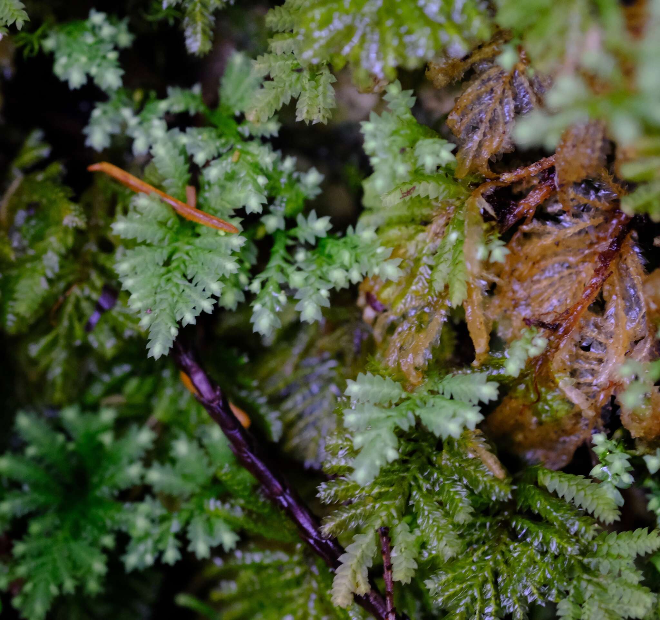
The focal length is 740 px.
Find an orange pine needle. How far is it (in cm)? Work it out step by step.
Location: (165, 197)
Opposite edges: (92, 164), (237, 231)
Size in the image = sqrt((237 - 92)**2 + (231 - 164)**2) = 160 px
Physical size ~ 1.2 cm
Depth = focal length * physical size / size in the image = 740 * 1.2 / 160 = 5.5 cm
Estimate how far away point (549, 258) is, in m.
0.052
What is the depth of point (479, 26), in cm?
4.5
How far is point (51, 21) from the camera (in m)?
0.063
